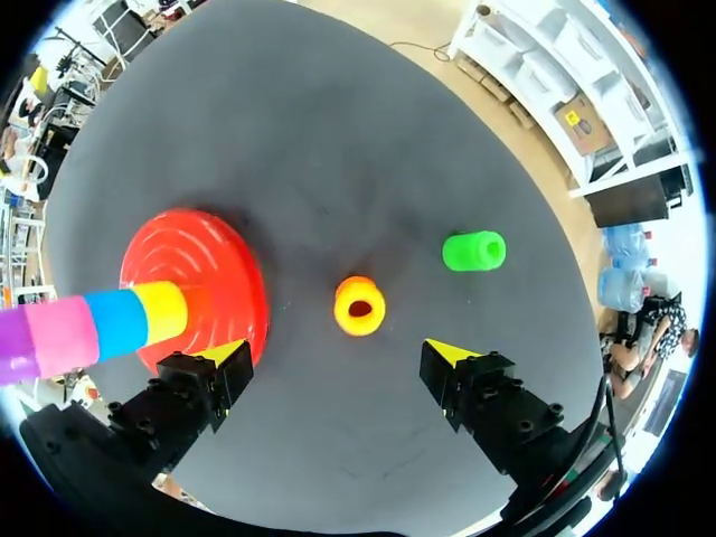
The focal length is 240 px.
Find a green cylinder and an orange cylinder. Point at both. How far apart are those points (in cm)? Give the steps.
Green cylinder: at (481, 251), depth ≈ 12.7 cm
Orange cylinder: at (359, 310), depth ≈ 13.1 cm
Gap across the image ≈ 8.2 cm
Depth gap = 13.1 − 12.7 = 0.4 cm
Straight-line distance = √(gap across the image² + depth gap²) = √(8.2² + 0.4²) = 8.2 cm
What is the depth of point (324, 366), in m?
0.18
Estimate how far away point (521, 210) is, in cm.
17.3
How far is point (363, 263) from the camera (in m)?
0.18
